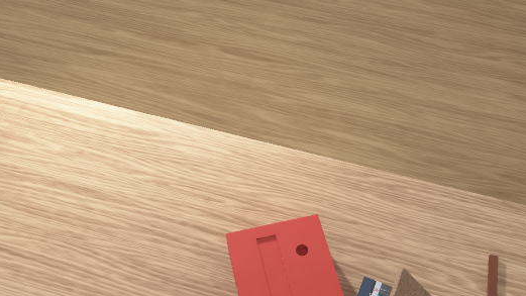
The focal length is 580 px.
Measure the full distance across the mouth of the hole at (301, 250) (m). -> 0.02
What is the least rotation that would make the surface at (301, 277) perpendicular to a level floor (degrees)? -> 90
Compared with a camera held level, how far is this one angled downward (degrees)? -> 54
